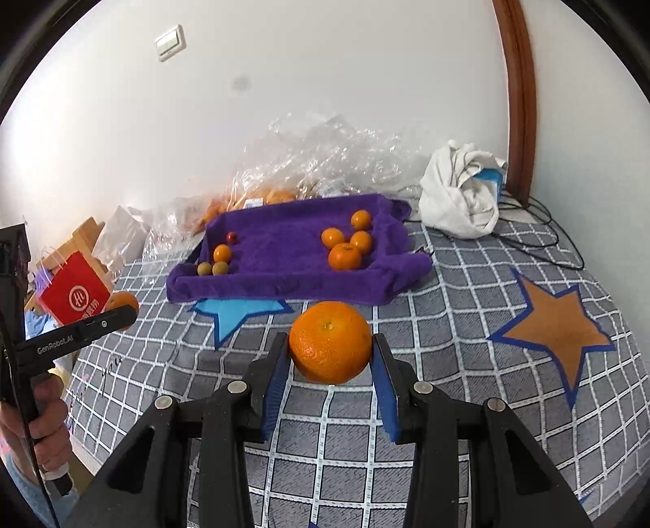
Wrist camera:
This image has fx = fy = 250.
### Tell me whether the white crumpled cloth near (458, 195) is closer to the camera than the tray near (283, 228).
yep

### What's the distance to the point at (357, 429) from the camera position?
18 cm, roughly.

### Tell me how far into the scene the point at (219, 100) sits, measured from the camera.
About 45 cm.

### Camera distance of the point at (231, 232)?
It's about 48 cm away.

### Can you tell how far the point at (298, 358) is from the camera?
Roughly 11 cm.

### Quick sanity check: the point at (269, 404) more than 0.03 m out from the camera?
yep

